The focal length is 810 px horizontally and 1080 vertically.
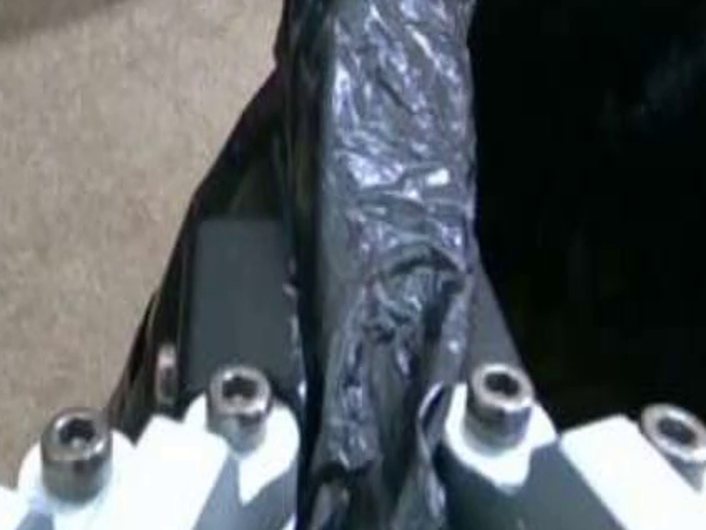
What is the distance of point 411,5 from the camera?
4.70 inches

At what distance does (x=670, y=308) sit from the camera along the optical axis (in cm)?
26.4

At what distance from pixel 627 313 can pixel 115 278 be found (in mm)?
349

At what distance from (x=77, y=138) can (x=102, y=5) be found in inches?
3.96

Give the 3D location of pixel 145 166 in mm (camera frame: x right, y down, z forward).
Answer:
(-150, -53, 564)

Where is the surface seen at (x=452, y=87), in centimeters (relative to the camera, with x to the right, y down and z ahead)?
(1.4, -1.9, 11.7)

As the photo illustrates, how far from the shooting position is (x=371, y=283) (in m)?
0.10

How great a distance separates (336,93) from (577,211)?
15.4cm

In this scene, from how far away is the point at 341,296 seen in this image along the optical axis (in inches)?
4.07

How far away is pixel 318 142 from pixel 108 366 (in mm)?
414

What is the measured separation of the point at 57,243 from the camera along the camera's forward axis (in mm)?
500

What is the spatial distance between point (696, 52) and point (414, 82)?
134 mm

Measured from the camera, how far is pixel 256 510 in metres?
0.09

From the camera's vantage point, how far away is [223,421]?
0.09 metres

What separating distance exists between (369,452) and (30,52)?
511 millimetres

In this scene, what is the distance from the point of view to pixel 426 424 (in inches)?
3.86

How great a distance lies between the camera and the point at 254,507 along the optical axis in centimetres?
9.1

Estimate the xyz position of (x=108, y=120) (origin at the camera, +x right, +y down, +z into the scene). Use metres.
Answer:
(-0.176, -0.078, 0.560)
